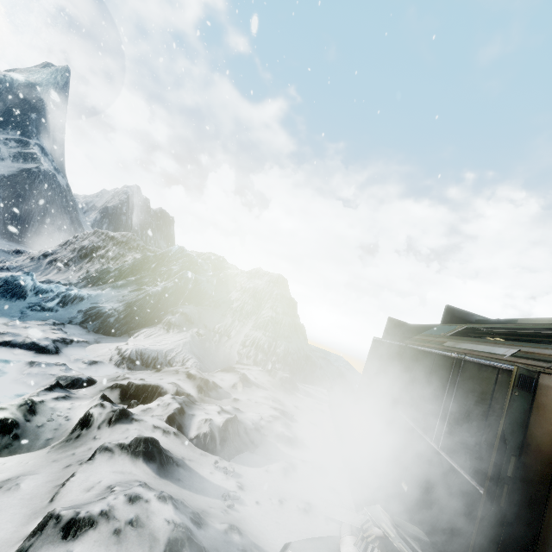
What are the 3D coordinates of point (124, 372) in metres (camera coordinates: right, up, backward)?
(-4.82, -3.06, -8.79)

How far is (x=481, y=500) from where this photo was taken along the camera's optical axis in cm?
308

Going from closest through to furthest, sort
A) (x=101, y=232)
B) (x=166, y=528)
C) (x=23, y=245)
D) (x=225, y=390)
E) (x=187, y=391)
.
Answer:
(x=166, y=528) < (x=187, y=391) < (x=225, y=390) < (x=101, y=232) < (x=23, y=245)

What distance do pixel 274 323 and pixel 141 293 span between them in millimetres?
6663

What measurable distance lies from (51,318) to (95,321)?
1441 mm

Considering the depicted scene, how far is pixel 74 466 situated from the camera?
3.49 meters

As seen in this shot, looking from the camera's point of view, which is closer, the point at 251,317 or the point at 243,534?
the point at 243,534

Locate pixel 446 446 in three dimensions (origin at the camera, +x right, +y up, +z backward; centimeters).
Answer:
(247, -247, -400)

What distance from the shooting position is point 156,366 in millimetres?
9430

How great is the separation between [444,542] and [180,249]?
17.4 metres

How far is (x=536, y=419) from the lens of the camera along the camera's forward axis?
3.03 meters

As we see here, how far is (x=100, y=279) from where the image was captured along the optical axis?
14711 mm

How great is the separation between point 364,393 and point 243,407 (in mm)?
4118

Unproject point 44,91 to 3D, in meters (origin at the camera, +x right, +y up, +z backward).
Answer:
(-42.37, 33.69, -50.50)

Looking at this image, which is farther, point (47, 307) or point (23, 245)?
point (23, 245)

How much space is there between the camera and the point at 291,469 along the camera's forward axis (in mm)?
4953

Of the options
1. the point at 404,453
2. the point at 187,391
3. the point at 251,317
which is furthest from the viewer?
the point at 251,317

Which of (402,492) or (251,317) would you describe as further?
(251,317)

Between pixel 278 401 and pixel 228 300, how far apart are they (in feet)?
26.8

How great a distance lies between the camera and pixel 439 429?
14.1 ft

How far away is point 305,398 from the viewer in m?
9.87

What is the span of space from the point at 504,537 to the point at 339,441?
431 centimetres

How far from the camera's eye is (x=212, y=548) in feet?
8.91
